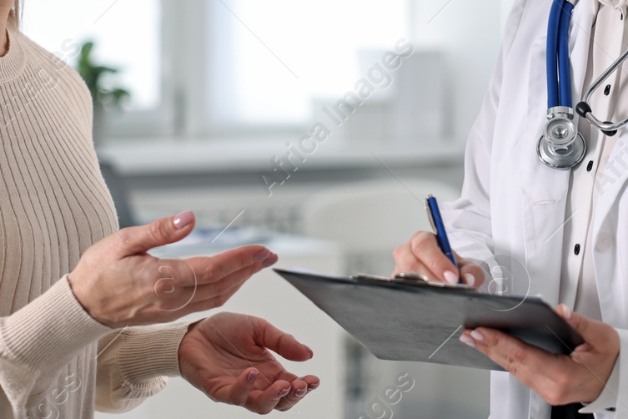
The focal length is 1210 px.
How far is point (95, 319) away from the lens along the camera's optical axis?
1.13 meters

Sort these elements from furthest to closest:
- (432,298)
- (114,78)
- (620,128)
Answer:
(114,78)
(620,128)
(432,298)

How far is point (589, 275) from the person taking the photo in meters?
1.35

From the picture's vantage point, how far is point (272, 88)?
4393 mm

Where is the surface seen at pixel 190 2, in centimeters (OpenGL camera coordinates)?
(-44, 73, -423)

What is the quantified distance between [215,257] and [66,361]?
17cm

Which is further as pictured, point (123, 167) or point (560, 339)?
point (123, 167)

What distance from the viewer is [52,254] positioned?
1305 mm

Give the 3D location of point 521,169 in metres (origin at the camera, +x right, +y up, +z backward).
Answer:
(0.25, 0.05, -1.43)

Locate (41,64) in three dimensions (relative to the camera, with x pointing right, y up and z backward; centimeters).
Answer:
(-33, 18, -146)

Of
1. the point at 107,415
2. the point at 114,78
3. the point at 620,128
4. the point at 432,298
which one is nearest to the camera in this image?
the point at 432,298

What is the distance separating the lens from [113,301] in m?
1.12

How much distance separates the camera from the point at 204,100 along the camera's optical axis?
4.30 metres

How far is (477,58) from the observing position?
14.2 feet

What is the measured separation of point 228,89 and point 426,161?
76 centimetres

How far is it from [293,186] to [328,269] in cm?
105

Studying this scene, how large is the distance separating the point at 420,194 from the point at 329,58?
72 cm

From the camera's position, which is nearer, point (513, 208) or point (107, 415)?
point (513, 208)

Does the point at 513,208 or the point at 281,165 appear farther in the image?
the point at 281,165

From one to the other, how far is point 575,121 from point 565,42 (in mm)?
140

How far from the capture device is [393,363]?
14.5 feet

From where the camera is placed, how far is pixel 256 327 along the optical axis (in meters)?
1.48

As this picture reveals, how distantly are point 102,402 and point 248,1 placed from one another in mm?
2910
